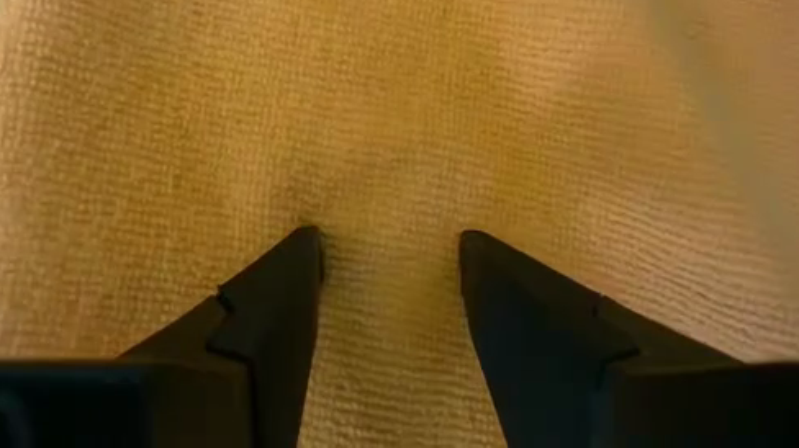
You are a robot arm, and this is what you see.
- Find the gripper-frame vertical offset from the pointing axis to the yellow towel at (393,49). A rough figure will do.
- up 4 centimeters
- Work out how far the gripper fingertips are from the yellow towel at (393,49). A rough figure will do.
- 4 centimeters
